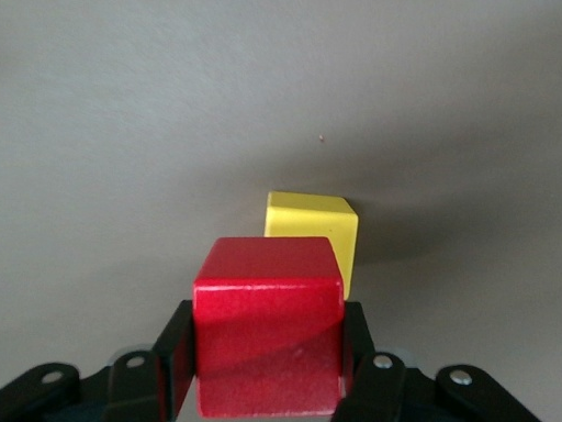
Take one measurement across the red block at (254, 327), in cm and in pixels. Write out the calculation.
Actual size ~ 4.9 cm
Edges: (195, 328), (342, 326)
Size in pixels = sqrt((342 - 195)**2 + (328 - 326)**2) = 147 px
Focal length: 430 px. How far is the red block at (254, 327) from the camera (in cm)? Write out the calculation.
Depth = focal length * actual size / size in pixels = 430 * 4.9 / 147 = 14.3 cm
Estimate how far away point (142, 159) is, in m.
0.270
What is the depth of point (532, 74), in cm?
27.6
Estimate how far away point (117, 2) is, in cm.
25.8
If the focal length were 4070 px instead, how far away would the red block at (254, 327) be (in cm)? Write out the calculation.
Depth = focal length * actual size / size in pixels = 4070 * 4.9 / 147 = 135.7 cm
